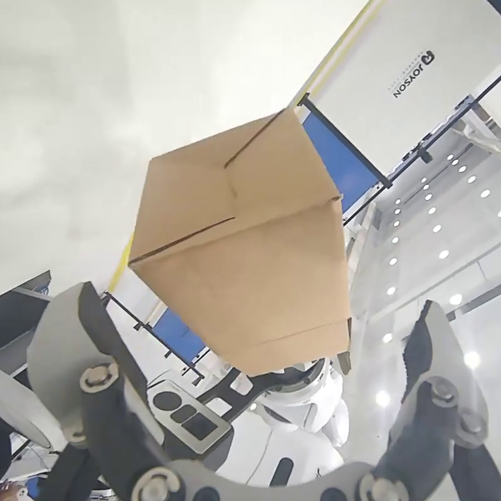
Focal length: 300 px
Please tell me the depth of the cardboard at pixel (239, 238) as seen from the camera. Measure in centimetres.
10.1 centimetres

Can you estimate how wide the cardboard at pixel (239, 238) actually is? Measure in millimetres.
72 millimetres

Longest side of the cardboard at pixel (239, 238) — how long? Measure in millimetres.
133 millimetres

